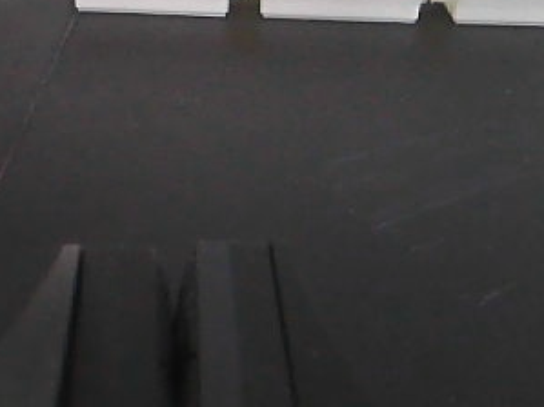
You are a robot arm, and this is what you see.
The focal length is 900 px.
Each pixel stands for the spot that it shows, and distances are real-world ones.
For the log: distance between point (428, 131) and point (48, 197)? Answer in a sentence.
The direct distance between point (428, 131) and point (48, 197) works out to 9.5 in.
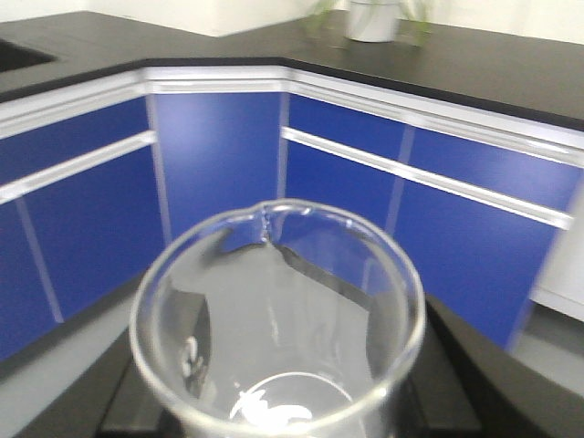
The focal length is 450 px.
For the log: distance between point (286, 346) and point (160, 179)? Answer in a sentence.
The direct distance between point (286, 346) and point (160, 179) works out to 50.9 in.
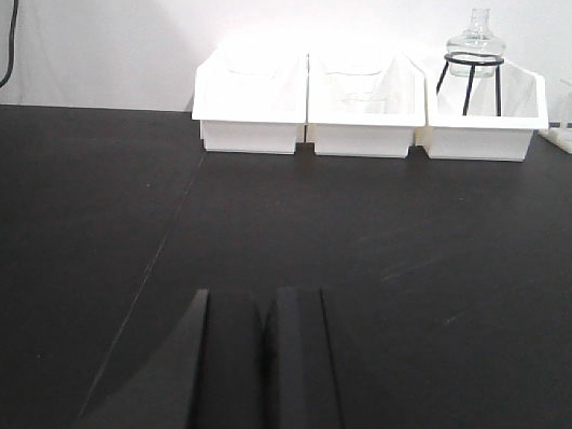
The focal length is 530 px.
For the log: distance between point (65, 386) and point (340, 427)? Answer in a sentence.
The direct distance between point (65, 386) and point (340, 427) works out to 12.7 in.
